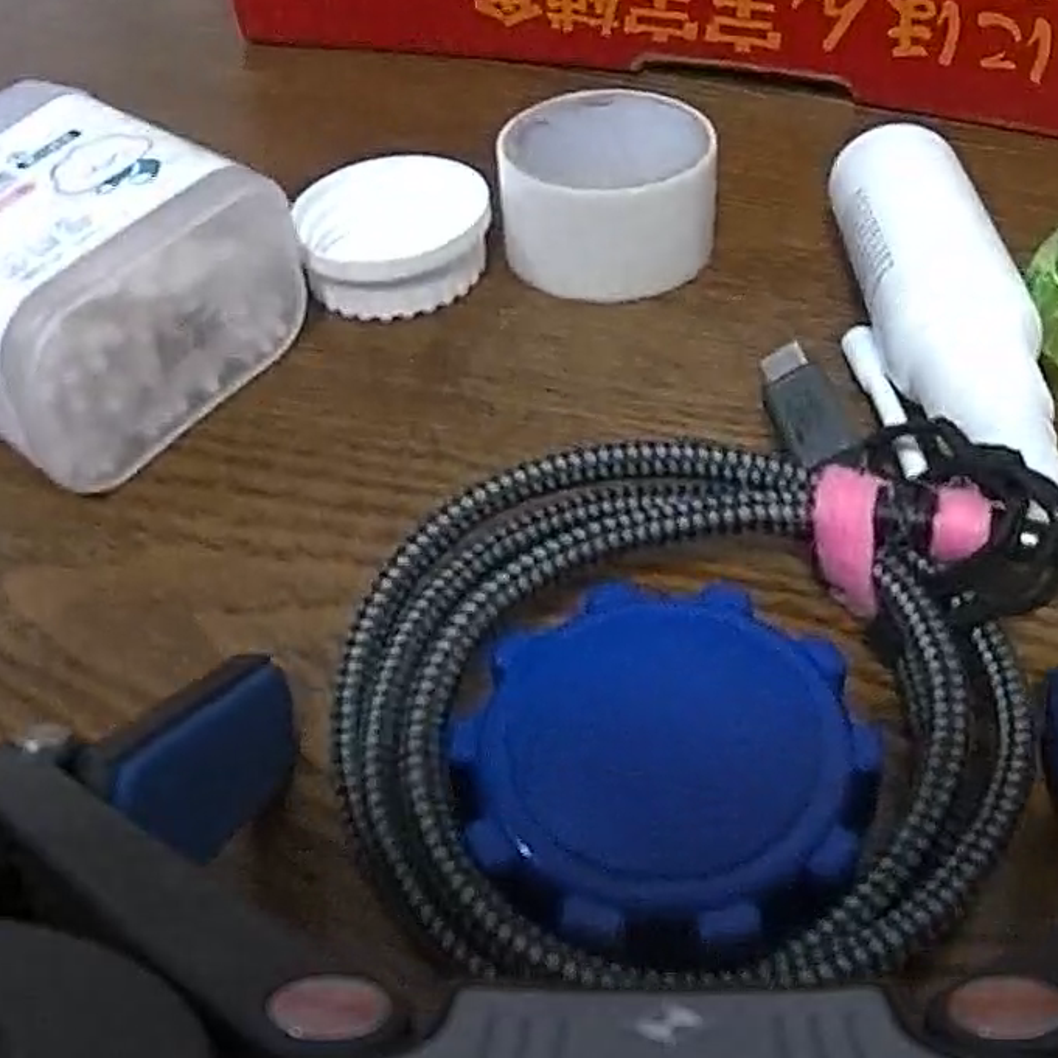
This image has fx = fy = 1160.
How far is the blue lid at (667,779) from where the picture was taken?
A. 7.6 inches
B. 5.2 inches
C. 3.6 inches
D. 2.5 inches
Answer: B
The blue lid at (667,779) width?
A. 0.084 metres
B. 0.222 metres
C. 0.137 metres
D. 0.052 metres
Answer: D
